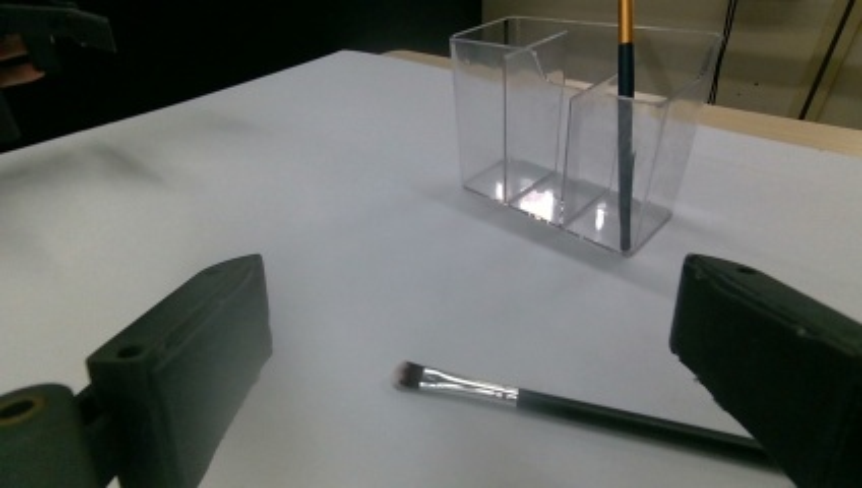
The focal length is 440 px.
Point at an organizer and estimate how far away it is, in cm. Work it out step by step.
Pixel: (545, 116)
Edges: (459, 126), (690, 145)
Span in pixels = √((690 − 459)² + (145 − 126)²) = 232 px
Physical span ≈ 12.9 cm
Depth = focal length × physical span ÷ span in pixels = 440 × 12.9 ÷ 232 = 24.5 cm
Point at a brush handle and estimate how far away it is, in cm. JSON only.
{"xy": [690, 436], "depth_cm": 15.2}
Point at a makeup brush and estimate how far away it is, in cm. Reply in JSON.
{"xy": [419, 379], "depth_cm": 18.6}
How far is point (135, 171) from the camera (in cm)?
38.8
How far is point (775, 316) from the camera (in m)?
0.067
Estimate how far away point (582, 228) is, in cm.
24.6
